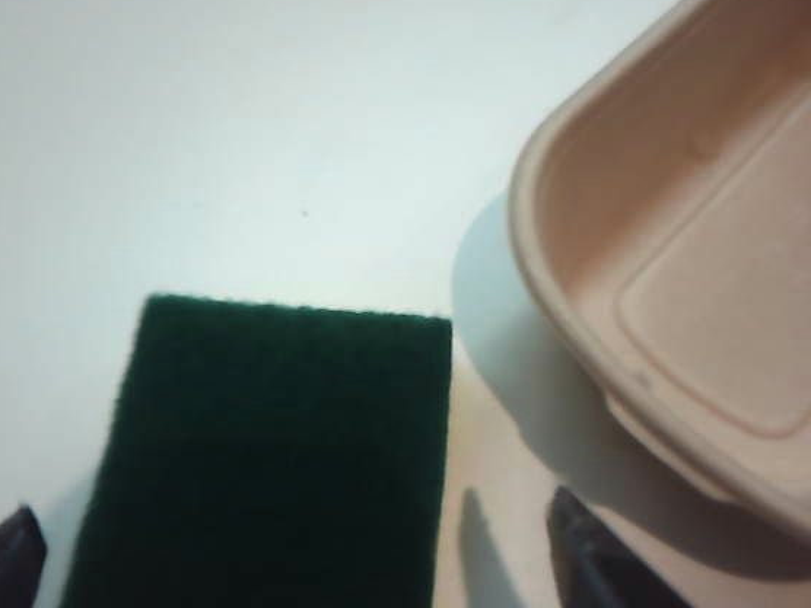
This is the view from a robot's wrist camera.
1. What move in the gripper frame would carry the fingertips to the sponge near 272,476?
left by 0.008 meters; down by 0.023 meters; forward by 0.030 meters
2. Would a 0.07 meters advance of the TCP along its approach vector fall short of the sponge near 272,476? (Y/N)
N
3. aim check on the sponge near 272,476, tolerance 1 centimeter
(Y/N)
N
